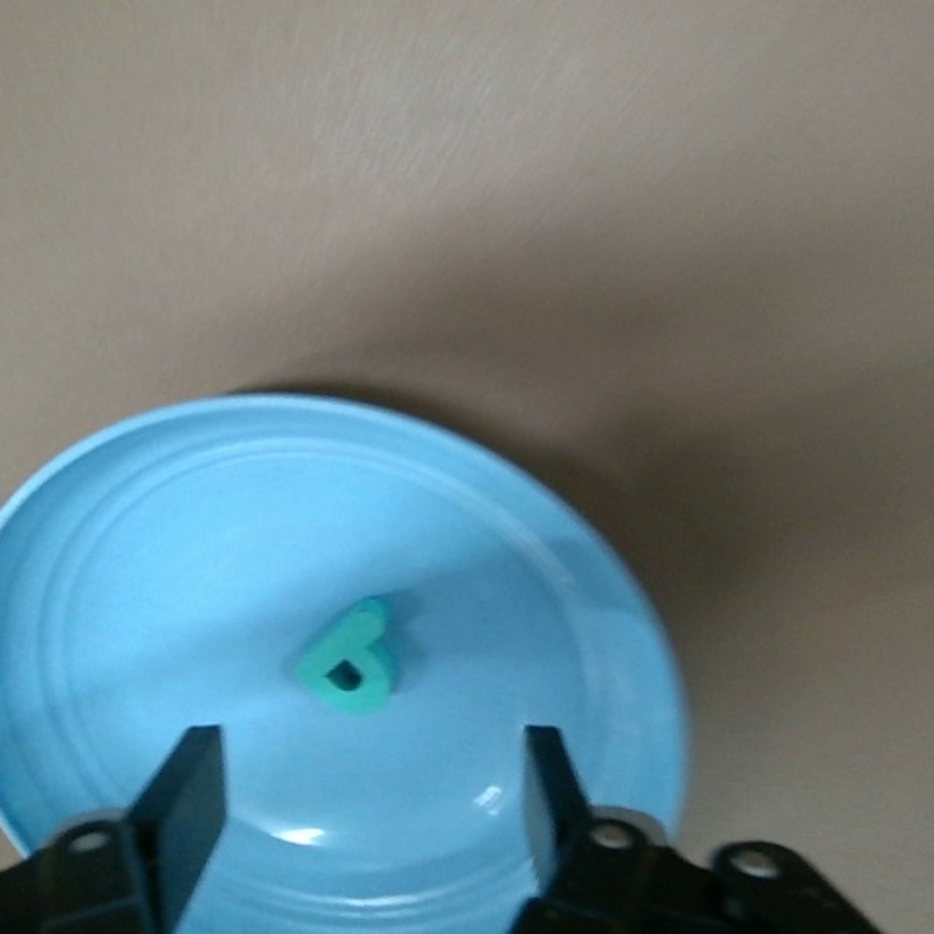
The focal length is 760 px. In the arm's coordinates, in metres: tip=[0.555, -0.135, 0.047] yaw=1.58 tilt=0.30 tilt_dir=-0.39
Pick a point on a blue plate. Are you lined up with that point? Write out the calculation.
Blue plate: at (156, 588)
Spot straight below the gripper: (402, 642)
Error right in the picture ≈ -0.069 m
Error up in the picture ≈ 0.014 m
Picture right, in the arm's axes = (cos(yaw), sin(yaw)) = (cos(1.58), sin(1.58)) = (-0.009, 1.000)
Picture up, in the arm's axes = (-sin(yaw), cos(yaw)) = (-1.000, -0.009)
Move = error right × picture right + error up × picture up = -0.069 × (-0.009, 1.000) + 0.014 × (-1.000, -0.009) = (-0.013, -0.069) m
Goal = tip + move = (0.555, -0.135) + (-0.013, -0.069) = (0.542, -0.204) m
Length of the move = √((-0.013)² + (-0.069)²) = 0.070 m
Lined up (within 0.02 m)? 0.070 ≥ 0.02, so no
